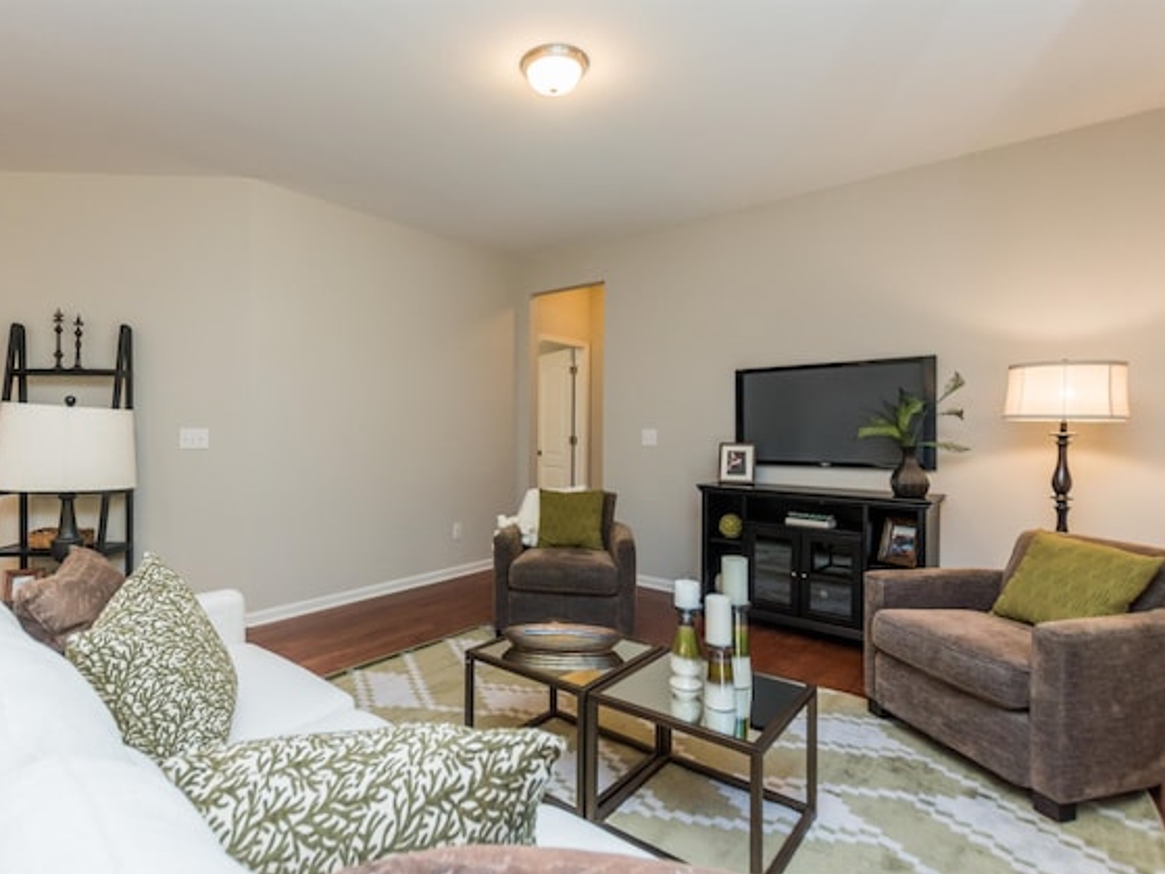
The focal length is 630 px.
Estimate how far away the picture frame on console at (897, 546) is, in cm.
318.2
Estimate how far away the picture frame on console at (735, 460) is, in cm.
386.3
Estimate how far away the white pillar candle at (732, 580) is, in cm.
171.0
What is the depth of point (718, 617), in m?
1.646
